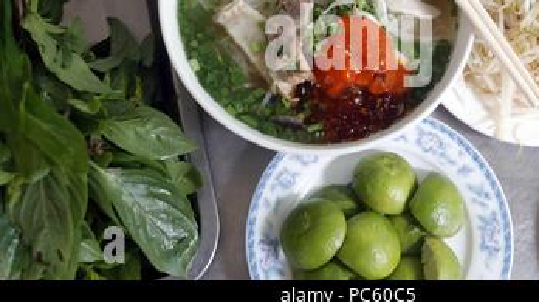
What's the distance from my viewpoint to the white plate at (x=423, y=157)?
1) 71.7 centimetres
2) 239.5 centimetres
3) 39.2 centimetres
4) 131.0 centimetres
1
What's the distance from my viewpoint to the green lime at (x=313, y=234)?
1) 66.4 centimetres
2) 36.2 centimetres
1
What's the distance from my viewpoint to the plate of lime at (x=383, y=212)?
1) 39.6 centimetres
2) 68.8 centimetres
2
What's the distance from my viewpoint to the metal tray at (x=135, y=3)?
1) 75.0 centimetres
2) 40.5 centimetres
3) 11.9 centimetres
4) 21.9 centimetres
1
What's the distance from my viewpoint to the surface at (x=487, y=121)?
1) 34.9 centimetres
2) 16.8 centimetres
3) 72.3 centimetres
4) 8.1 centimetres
3
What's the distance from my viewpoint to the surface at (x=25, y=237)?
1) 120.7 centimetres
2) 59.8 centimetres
2
